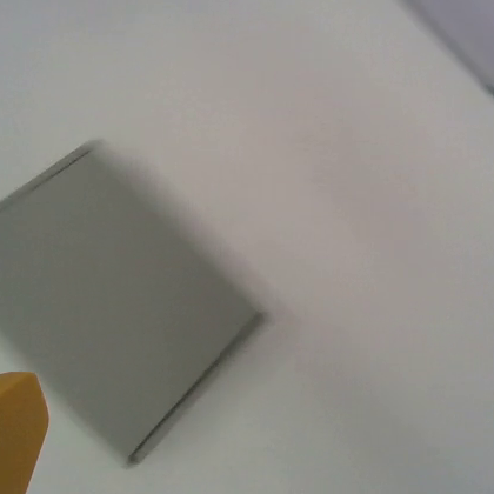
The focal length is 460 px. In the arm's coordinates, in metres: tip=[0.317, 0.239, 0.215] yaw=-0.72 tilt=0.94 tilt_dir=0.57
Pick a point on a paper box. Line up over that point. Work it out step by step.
Paper box: at (94, 296)
Where the gripper would land: (163, 418)
Gap right in the image ≈ -0.047 m
Gap up in the image ≈ 0.067 m
Image right, in the arm's axes = (cos(yaw), sin(yaw)) = (cos(-0.72), sin(-0.72)) = (0.752, -0.659)
Image up, in the arm's axes = (-sin(yaw), cos(yaw)) = (0.659, 0.752)
Move = gap right × image right + gap up × image up = -0.047 × (0.752, -0.659) + 0.067 × (0.659, 0.752) = (0.009, 0.081) m
New position = tip + move = (0.317, 0.239) + (0.009, 0.081) = (0.326, 0.320) m
Distance to move = √(0.009² + 0.081²) = 0.081 m
Lined up to begin with (within 0.02 m)? 0.081 ≥ 0.02, so no
